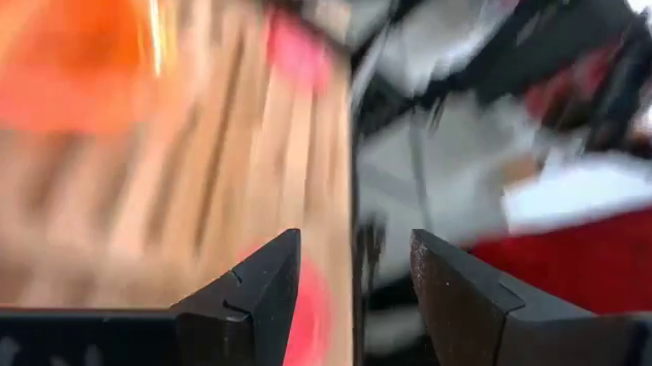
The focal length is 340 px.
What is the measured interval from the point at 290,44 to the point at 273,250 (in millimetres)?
664

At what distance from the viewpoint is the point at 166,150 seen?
1.328 ft

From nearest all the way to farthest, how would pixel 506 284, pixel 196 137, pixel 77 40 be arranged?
pixel 506 284 < pixel 77 40 < pixel 196 137

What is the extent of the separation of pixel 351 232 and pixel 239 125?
0.807ft

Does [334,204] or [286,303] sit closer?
[286,303]

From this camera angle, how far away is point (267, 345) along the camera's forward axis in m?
0.07

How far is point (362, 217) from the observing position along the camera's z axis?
1.950ft

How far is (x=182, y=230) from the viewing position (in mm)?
375

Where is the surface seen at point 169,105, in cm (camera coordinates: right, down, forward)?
(-20.3, -10.0, 43.4)

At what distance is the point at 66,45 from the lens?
0.21 m

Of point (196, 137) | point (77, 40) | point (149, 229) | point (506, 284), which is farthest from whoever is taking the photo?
point (196, 137)

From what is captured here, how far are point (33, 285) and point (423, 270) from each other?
12.96 inches

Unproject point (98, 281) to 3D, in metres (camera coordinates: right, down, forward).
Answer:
(-0.209, 0.091, 0.305)

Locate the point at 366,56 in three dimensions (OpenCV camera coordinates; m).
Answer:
(0.091, -0.282, 0.744)

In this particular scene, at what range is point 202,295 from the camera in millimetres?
63

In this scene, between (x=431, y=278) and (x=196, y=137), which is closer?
(x=431, y=278)

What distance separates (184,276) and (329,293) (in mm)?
203

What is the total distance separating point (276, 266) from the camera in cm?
7.6

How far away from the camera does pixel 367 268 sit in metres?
0.55

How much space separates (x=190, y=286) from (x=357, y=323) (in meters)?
0.24

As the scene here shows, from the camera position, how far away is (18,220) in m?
0.28

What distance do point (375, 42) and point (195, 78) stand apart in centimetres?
41.3

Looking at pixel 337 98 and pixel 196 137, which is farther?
pixel 337 98
